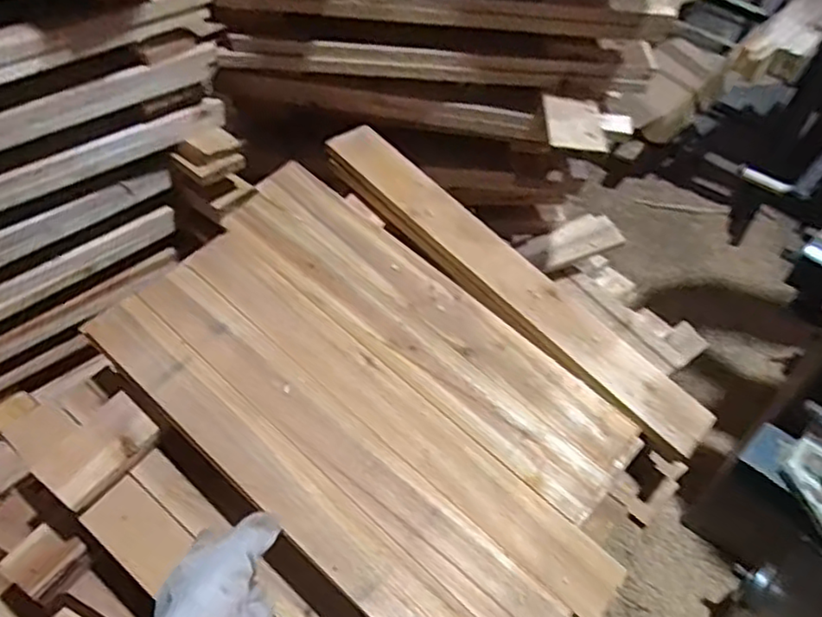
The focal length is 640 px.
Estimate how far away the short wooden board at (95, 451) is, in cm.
62.8
